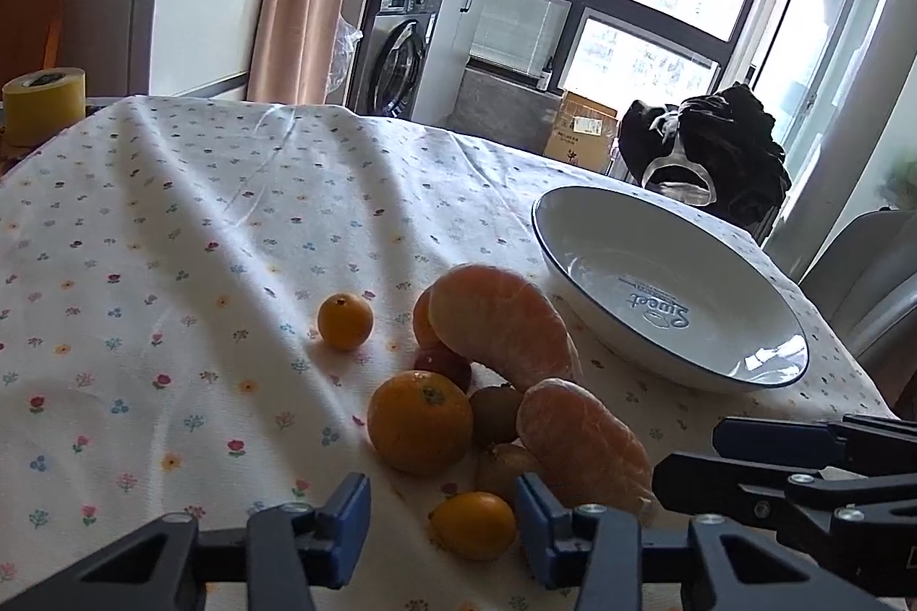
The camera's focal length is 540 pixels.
What's the z-distance of the white plate from the camera, in millimeters?
357 millimeters.
Looking at the picture, what's the actual width of the small orange at pixel (344, 320), in millimeters?
25 millimeters.
depth of the small orange at pixel (344, 320)
Give it in millimeters.
232 millimeters.
